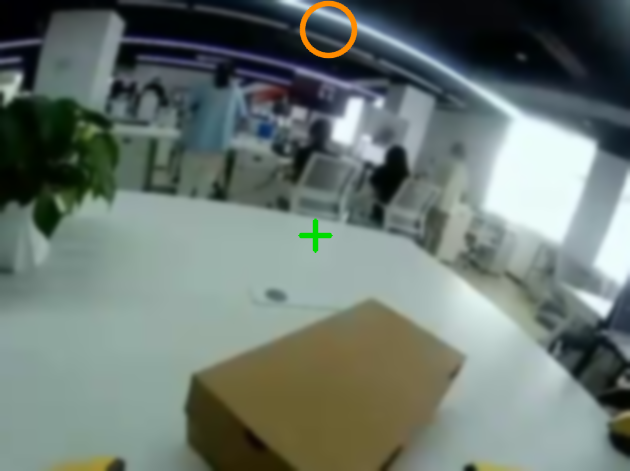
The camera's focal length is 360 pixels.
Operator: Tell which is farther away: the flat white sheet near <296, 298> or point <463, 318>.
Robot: point <463, 318>
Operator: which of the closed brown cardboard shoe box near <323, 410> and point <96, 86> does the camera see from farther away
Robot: point <96, 86>
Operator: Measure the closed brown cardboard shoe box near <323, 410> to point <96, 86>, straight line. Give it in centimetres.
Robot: 547.2
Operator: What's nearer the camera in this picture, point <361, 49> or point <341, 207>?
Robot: point <341, 207>
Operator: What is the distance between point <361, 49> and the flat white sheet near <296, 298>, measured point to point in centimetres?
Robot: 508.6
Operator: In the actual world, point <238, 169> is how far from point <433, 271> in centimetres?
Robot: 232.8
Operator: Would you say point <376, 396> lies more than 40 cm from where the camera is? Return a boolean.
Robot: False
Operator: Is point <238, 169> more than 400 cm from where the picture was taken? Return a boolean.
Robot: False
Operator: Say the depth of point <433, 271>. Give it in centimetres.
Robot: 103.7
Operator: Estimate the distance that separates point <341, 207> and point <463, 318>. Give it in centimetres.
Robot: 217.7
